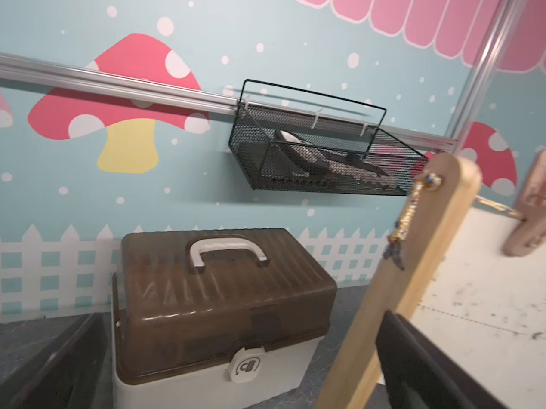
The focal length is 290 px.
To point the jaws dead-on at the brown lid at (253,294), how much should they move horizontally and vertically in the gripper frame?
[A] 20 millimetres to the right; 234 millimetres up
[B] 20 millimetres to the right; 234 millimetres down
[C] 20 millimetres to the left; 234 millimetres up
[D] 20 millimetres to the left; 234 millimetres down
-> B
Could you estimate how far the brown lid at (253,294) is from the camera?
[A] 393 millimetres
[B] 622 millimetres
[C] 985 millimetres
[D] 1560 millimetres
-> A
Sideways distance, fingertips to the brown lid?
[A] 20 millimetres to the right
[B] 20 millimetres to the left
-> A
